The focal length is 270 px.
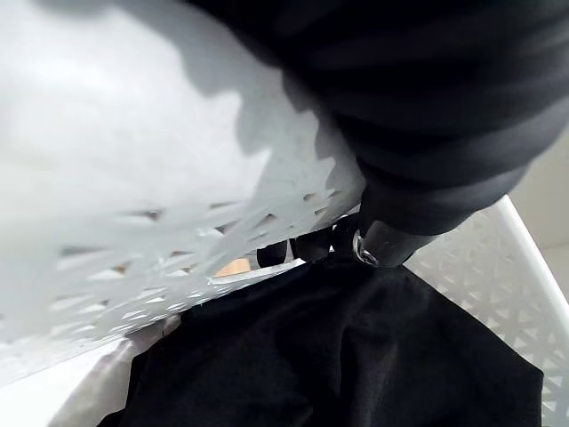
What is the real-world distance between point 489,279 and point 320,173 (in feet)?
0.491

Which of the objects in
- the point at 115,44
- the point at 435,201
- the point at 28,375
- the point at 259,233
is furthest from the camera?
the point at 28,375

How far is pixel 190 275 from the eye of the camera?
0.312 ft

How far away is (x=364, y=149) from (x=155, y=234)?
0.049 meters

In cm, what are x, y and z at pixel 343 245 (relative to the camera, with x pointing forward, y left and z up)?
(12.1, -2.4, -1.1)

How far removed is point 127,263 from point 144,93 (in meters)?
0.040

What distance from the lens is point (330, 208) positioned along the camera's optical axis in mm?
93

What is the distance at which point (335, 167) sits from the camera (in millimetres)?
70

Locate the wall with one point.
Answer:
(548, 194)

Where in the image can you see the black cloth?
[338,355]

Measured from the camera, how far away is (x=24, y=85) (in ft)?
0.101

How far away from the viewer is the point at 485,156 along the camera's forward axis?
0.168 feet

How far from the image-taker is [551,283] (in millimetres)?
147

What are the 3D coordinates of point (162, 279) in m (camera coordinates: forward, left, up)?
(0.084, 0.040, -0.018)

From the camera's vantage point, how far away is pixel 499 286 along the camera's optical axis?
157mm

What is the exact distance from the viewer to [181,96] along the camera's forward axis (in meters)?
0.040

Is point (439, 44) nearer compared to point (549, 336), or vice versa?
point (439, 44)

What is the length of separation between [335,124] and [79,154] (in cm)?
4.8

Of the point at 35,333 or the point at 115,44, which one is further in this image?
the point at 35,333
